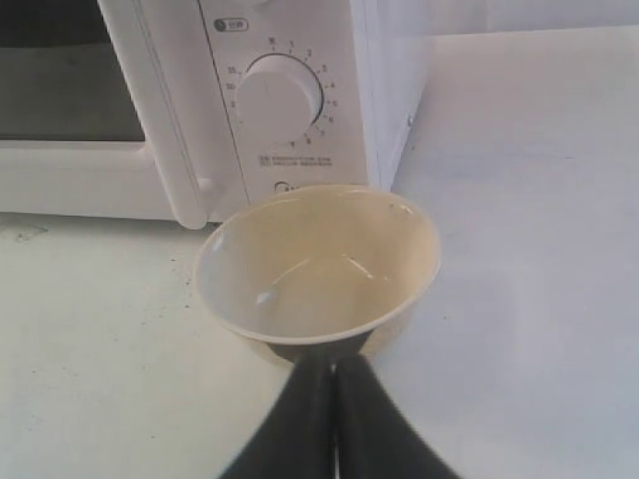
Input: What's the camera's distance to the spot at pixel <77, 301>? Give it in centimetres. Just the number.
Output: 40.3
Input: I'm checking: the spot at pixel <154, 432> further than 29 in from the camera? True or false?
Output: False.
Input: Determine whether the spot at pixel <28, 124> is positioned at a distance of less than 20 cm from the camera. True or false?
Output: False.
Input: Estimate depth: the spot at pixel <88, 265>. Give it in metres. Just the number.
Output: 0.437
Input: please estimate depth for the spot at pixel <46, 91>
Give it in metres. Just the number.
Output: 0.407
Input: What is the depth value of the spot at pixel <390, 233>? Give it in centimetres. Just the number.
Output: 34.7
